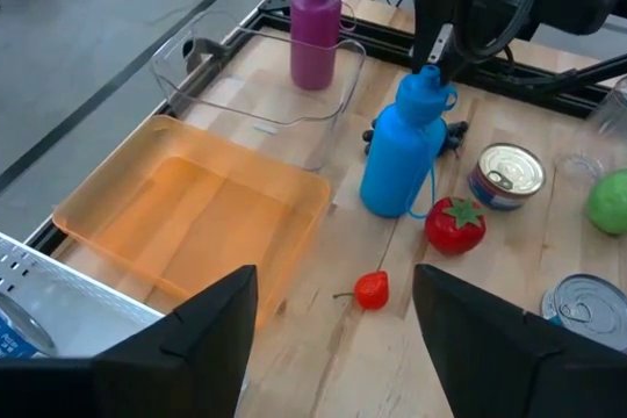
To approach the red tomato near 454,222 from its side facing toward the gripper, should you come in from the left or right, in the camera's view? left
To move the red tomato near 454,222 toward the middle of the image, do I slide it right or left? left
